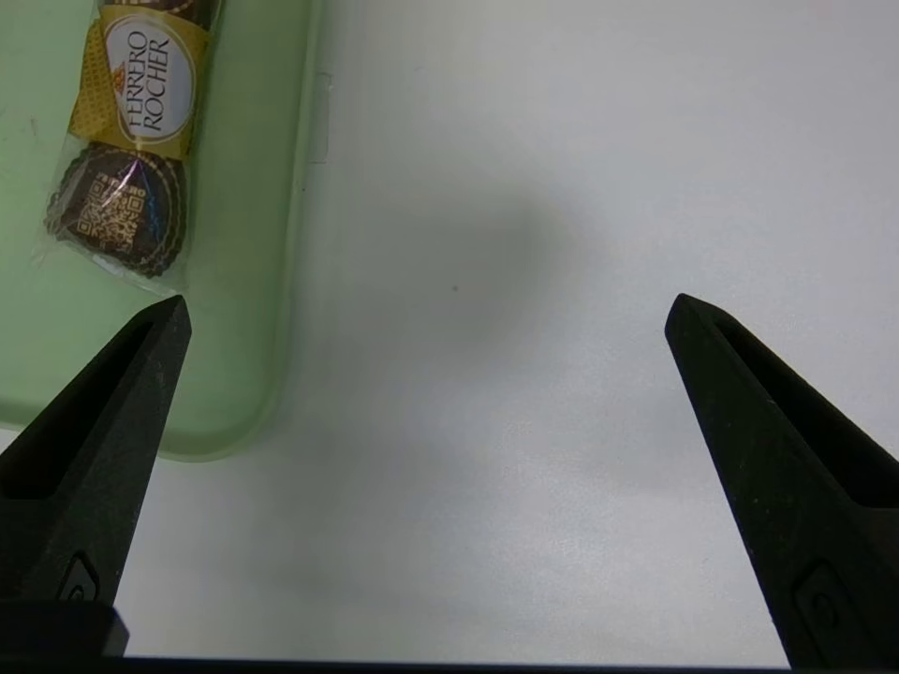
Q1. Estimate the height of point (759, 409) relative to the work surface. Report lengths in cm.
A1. 12.8

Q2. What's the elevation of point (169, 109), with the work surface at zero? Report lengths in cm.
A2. 3.2

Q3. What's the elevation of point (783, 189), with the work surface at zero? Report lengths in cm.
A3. 0.0

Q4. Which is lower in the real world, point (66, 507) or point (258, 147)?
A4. point (258, 147)

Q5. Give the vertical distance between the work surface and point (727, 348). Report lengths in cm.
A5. 11.7

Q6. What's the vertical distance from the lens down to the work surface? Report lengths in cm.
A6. 21.7

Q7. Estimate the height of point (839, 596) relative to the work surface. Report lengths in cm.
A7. 14.6

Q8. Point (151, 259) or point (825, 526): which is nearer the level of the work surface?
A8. point (151, 259)

